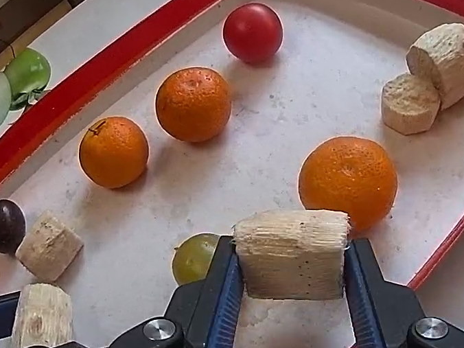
In a per-half count of items, which half's total, right or left, does the tray near (350, 13) add to?
right
Assuming identical actual sizes, which would cover fewer pixels: the beige rough chunk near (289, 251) or the tomato near (251, 28)?
the tomato
If the camera fired its flash, would the tomato near (251, 28) catch less of that light than the beige rough chunk?
yes
